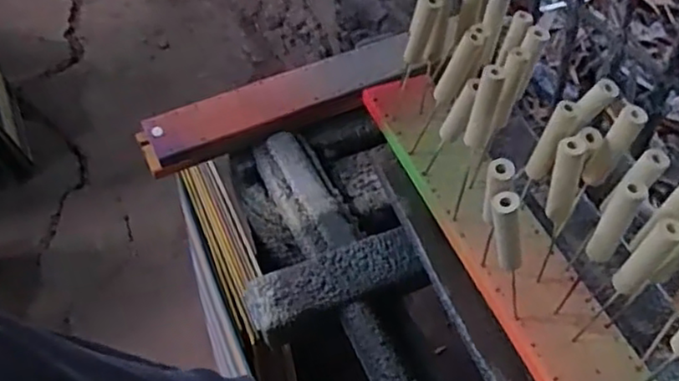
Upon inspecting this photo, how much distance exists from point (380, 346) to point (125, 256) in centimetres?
133.1

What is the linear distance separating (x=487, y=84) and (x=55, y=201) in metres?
1.824

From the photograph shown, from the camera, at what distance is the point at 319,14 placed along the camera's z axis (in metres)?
2.217

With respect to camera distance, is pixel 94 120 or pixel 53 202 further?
pixel 94 120

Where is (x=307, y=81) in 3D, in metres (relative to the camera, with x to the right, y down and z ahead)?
(-0.050, -0.168, 1.023)

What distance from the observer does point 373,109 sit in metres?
0.820

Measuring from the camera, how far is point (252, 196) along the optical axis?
975mm

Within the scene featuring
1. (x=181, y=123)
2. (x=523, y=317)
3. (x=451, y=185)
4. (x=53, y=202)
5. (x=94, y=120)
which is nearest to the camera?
(x=523, y=317)

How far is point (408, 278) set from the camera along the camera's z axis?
2.429 feet

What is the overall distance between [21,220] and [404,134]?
1597mm

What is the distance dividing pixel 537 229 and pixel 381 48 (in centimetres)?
46.7

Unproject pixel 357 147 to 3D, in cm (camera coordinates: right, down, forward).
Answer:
(2.8, -6.7, 103.5)

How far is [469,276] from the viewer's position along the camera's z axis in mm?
661

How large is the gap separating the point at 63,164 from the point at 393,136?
67.00 inches

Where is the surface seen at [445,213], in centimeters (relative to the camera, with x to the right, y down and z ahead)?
(11.2, 2.4, 70.0)

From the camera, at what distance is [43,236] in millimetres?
1971

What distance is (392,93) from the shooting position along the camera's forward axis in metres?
0.845

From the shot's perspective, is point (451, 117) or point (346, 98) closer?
point (451, 117)

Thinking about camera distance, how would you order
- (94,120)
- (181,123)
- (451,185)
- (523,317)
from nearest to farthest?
(523,317) → (451,185) → (181,123) → (94,120)

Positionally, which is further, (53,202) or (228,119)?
(53,202)

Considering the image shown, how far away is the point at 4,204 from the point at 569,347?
188.9 cm

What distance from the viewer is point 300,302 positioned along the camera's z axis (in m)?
0.718

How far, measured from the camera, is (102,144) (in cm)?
225.4
